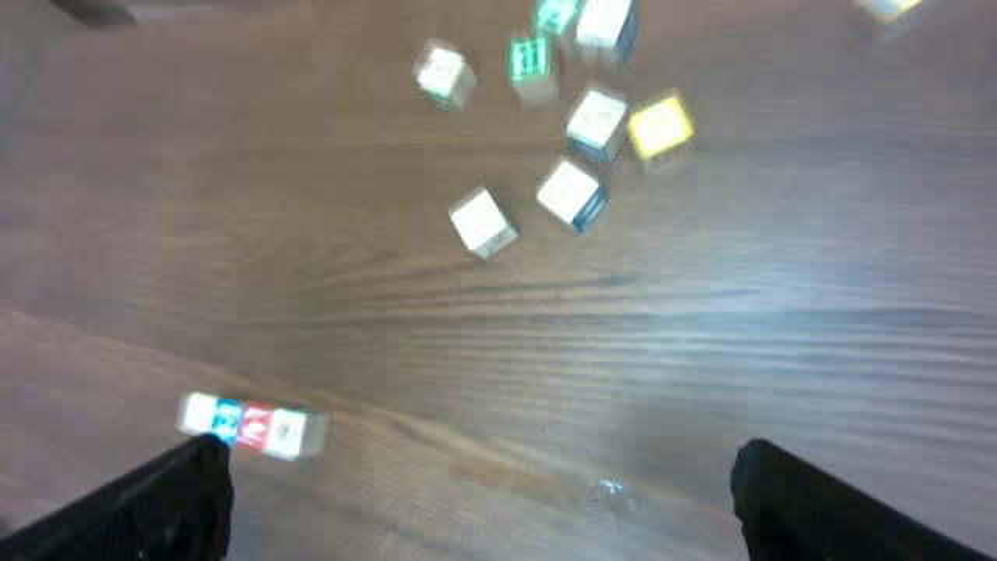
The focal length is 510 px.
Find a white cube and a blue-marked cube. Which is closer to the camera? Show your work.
White cube: at (444, 75), depth ≈ 38.2 cm
Blue-marked cube: at (597, 122), depth ≈ 32.5 cm
Compare the depths: 32.5 < 38.2
Closer: blue-marked cube
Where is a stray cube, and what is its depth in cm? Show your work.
Pixel: (486, 231)
Endpoints: (464, 199), (498, 249)
Span in the image = √((498 − 464)² + (249 − 199)²) = 60 px
True span ≈ 4.2 cm
Depth = focal length × true span / span in the image = 510 × 4.2 / 60 = 35.7 cm
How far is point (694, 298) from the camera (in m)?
0.310
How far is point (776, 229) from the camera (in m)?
0.299
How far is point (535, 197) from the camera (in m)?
0.365
